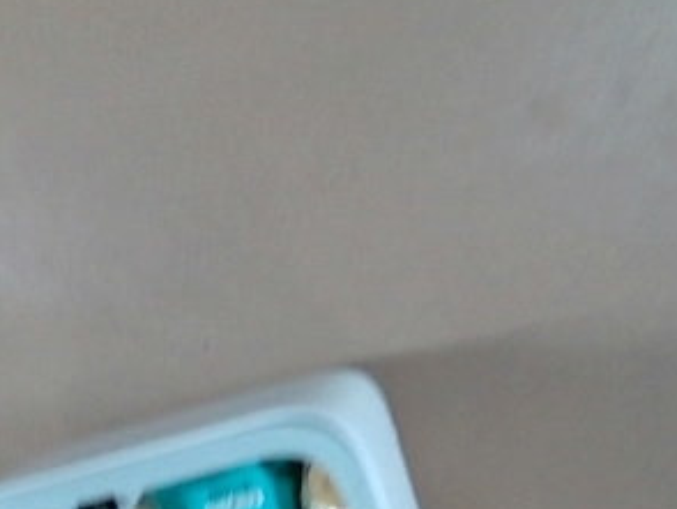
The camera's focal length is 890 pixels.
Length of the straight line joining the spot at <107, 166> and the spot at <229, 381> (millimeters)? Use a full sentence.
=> The real-world distance between the spot at <107, 166> and the spot at <229, 381> is approximately 96 millimeters.
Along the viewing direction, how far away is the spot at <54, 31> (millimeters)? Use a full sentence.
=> Judging by eye, the spot at <54, 31> is 353 millimeters from the camera.
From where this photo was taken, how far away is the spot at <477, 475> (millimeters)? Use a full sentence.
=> The spot at <477, 475> sits 332 millimeters from the camera.
